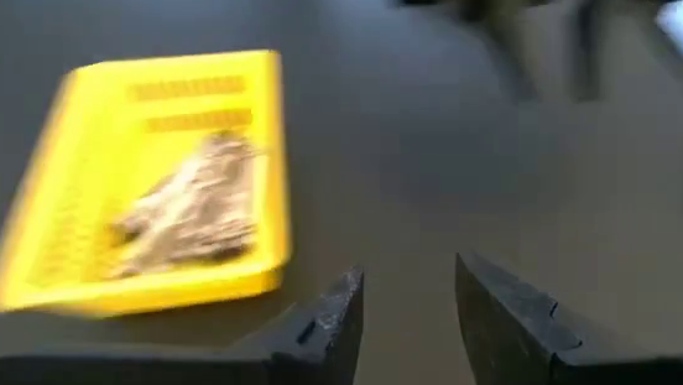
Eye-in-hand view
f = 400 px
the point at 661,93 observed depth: 31.5 cm
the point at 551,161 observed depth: 27.4 cm
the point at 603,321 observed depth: 20.8 cm
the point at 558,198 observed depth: 25.5 cm
